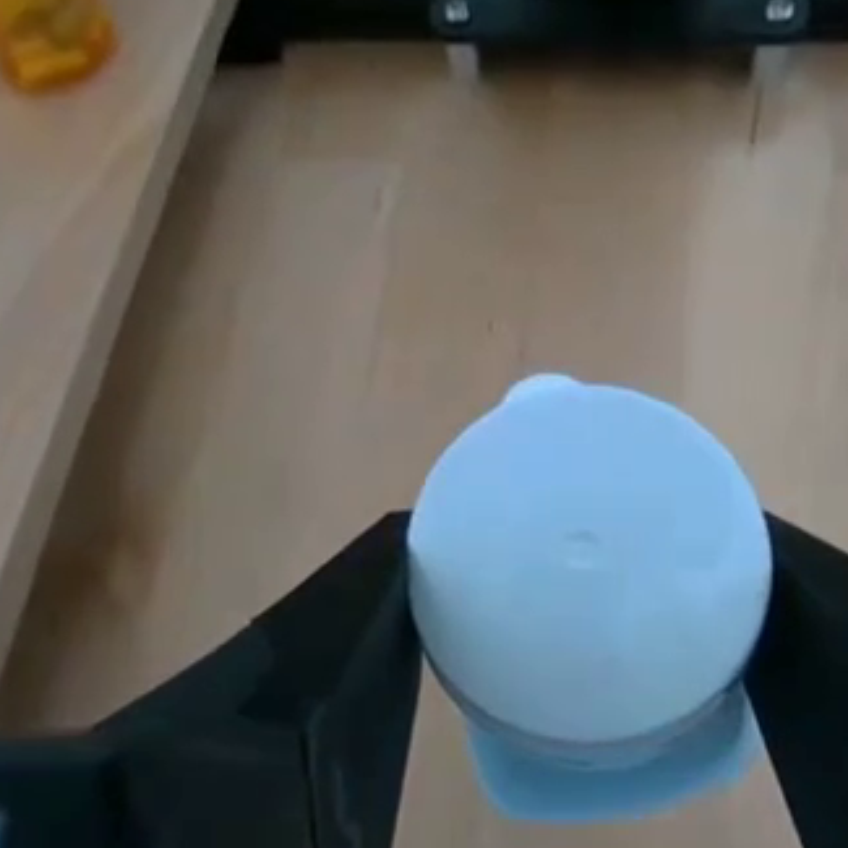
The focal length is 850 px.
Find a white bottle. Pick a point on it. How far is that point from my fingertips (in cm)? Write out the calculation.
Where the fingertips would meet: pixel (588, 547), depth ≈ 10.9 cm
White bottle: pixel (588, 520), depth ≈ 8.7 cm
Ahead = object depth − fingertip depth = 8.7 − 10.9 = -2.2 cm
Right of the fingertips ≈ -0.2 cm
Down from the fingertips ≈ -0.6 cm
Distance = √(ahead² + right² + down²) = √((-2.2)² + (-0.2)² + (-0.6)²) = 2.3 cm
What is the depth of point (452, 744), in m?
0.205
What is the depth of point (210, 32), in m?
0.271
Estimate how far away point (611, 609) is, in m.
0.084
